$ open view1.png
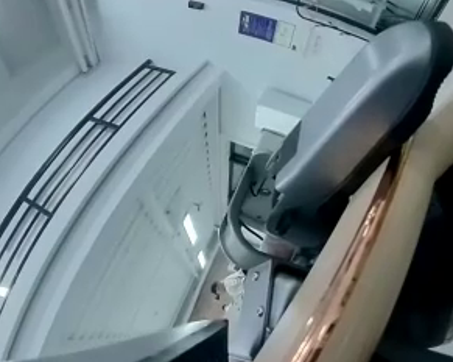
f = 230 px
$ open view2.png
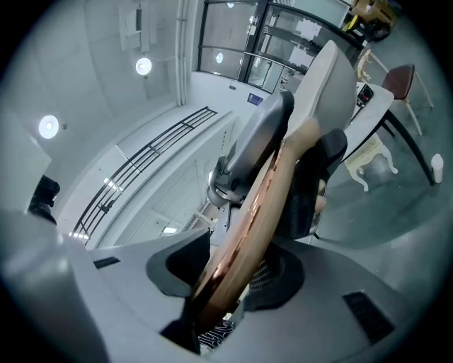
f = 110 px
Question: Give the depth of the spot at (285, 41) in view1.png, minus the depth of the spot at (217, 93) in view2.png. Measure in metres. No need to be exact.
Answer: -0.4 m.

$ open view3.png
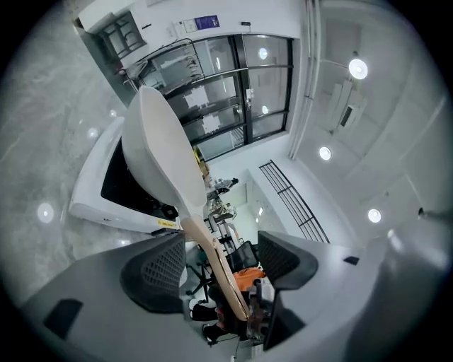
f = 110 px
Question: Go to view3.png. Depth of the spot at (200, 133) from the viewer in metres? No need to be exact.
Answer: Roughly 2.9 m.

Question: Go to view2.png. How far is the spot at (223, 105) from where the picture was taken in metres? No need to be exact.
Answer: Roughly 3.1 m.

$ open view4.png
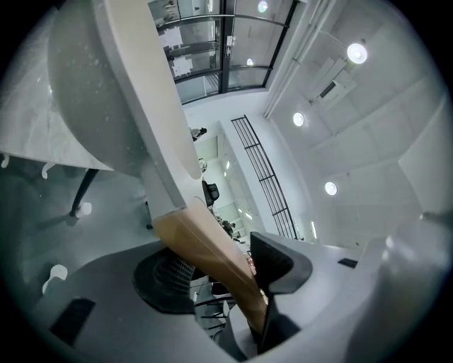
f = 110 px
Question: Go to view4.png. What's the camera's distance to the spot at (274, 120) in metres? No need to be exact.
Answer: Roughly 4.3 m.

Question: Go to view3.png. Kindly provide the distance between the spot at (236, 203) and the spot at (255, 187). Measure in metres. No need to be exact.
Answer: Roughly 2.7 m.

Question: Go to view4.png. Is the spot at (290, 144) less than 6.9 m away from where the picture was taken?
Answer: Yes.

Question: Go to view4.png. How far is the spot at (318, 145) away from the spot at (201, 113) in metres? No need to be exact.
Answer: Roughly 4.4 m.

